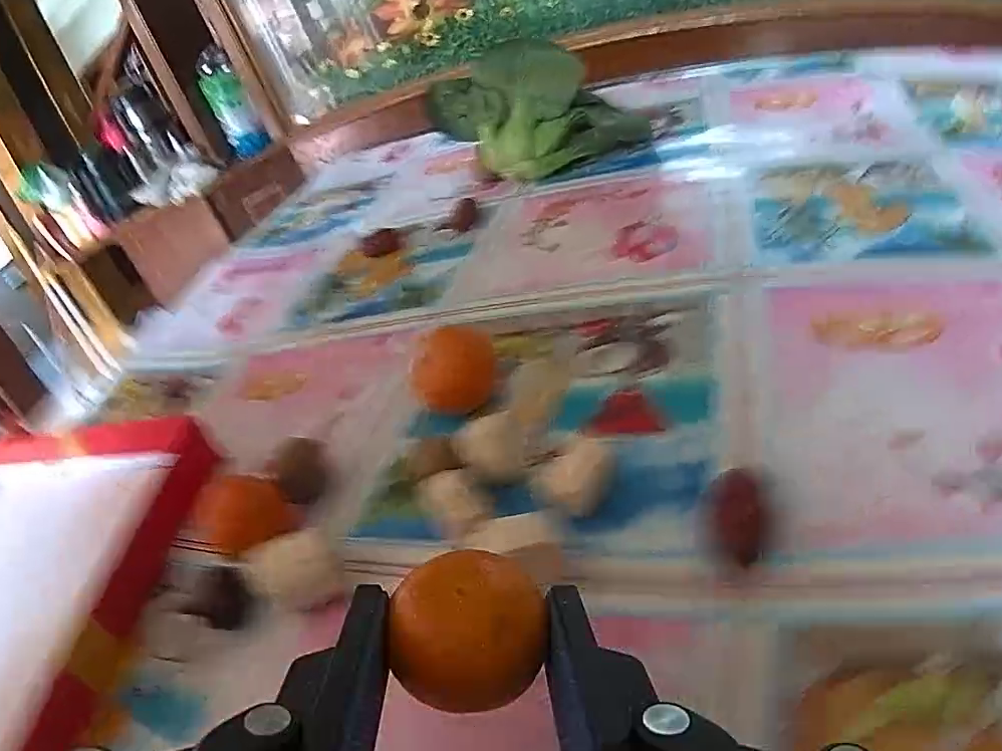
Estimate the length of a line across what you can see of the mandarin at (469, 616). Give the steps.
Physical size ≈ 3.2 cm
Edge pixels: (469, 546), (469, 714)
Size in pixels = 714 - 546 = 168 px
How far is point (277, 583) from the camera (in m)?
0.184
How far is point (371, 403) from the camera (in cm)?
27.5
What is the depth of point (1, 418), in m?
3.077
